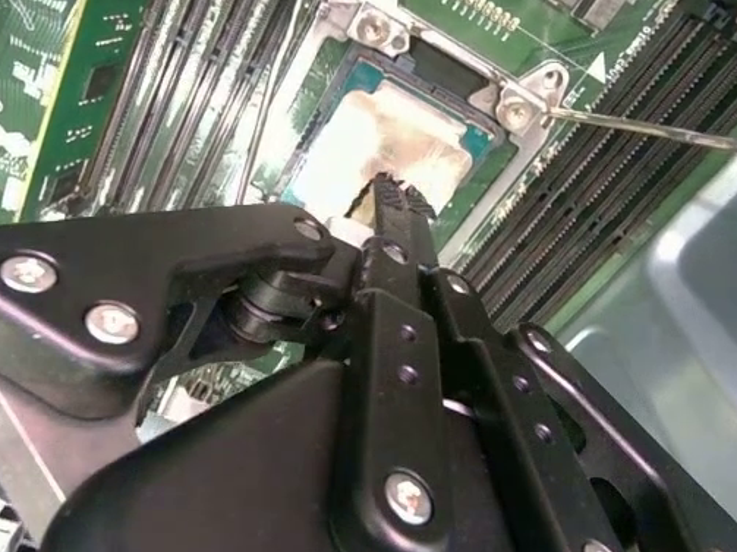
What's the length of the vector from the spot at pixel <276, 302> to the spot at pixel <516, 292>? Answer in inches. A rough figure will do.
That's roughly 5in.
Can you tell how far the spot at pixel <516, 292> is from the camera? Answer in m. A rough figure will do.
Somewhere near 0.20m.
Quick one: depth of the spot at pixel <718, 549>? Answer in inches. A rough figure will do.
I'd say 3in.
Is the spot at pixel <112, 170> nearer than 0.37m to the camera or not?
yes
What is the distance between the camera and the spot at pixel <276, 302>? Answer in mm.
Its depth is about 107mm.
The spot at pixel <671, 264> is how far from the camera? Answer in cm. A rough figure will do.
Depth: 19cm.
